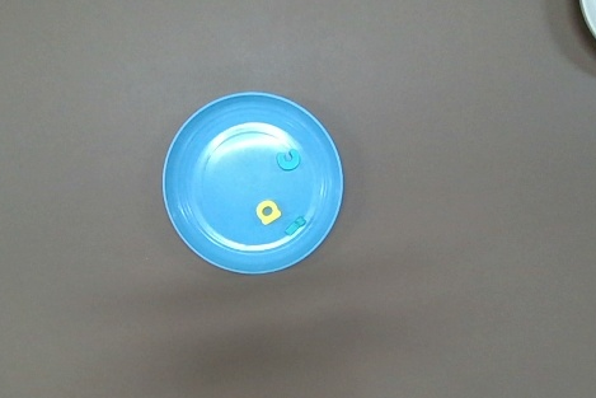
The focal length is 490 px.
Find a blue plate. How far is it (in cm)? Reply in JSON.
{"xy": [226, 182], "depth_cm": 55.7}
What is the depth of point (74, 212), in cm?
56.5
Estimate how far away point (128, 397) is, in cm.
60.7
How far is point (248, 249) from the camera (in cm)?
56.8
